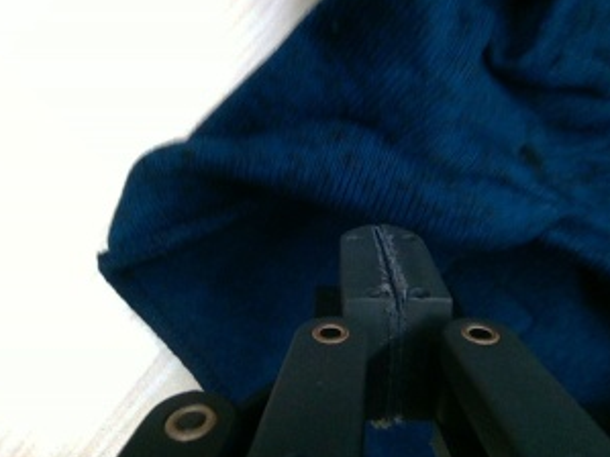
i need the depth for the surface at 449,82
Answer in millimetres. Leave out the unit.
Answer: 164
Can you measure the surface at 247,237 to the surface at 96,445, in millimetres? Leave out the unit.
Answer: 93
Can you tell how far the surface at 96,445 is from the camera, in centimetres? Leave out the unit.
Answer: 16.6
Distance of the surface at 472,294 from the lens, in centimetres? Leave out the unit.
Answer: 17.0
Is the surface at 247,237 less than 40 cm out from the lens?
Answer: Yes
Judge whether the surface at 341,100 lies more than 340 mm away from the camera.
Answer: No
